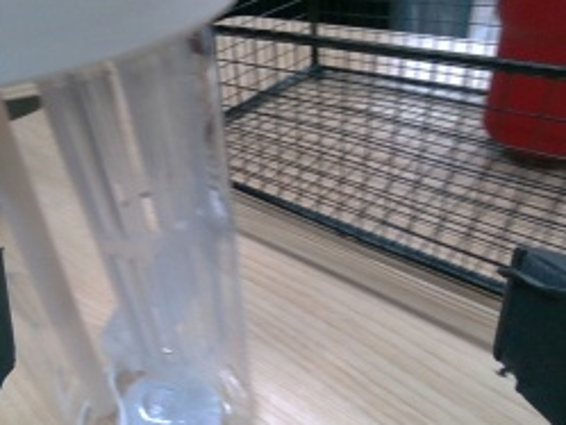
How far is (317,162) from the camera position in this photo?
1.108 feet

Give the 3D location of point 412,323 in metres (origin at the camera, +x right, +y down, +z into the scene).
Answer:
(0.054, 0.048, 0.220)

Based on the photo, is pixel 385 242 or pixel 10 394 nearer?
pixel 10 394

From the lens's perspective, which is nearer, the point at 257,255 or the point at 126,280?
the point at 126,280

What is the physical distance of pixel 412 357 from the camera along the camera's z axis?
0.673 feet

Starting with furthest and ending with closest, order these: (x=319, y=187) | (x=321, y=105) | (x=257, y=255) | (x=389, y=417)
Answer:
(x=321, y=105) → (x=319, y=187) → (x=257, y=255) → (x=389, y=417)

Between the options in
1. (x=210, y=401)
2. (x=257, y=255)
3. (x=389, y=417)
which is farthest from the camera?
(x=257, y=255)

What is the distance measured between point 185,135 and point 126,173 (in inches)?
0.59

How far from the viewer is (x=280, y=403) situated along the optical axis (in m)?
0.189

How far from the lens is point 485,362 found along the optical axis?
0.664ft

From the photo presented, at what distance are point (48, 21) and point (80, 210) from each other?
0.124 ft

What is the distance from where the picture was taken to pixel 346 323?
22.1cm

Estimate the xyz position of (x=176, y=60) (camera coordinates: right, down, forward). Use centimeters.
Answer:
(-2.0, -2.8, 9.1)

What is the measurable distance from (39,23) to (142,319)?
0.072 m

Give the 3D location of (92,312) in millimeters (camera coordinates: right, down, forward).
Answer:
(-45, 23, 110)

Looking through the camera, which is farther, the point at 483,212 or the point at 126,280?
the point at 483,212

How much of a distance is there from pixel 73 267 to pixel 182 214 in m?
0.027

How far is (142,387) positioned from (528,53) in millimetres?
259

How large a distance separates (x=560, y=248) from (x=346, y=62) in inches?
11.79

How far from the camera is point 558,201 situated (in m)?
0.284

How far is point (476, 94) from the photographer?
0.402 meters

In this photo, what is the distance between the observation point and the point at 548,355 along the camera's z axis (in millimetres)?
84

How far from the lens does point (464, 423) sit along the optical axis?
181 mm
